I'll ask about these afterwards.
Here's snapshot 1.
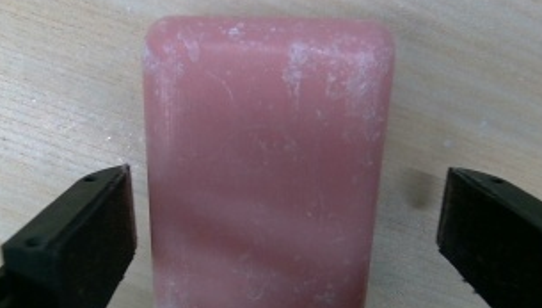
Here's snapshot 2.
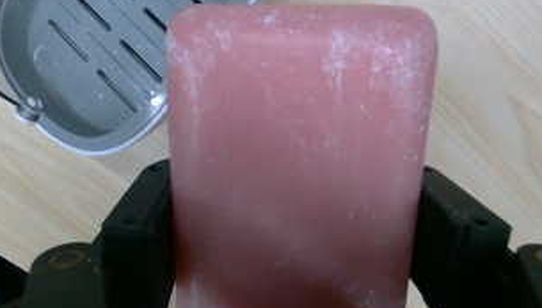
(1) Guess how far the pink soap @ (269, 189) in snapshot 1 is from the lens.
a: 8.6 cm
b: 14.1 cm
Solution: a
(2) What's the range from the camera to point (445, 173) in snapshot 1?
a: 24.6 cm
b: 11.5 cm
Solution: b
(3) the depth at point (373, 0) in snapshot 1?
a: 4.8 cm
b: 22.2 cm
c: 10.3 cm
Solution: c
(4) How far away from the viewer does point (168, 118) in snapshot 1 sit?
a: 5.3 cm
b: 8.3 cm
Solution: b
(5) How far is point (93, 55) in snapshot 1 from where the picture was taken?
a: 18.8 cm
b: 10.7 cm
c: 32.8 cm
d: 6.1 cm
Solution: b
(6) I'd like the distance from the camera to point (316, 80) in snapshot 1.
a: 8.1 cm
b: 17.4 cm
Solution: a
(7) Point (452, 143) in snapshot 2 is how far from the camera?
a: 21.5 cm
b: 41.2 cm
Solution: a
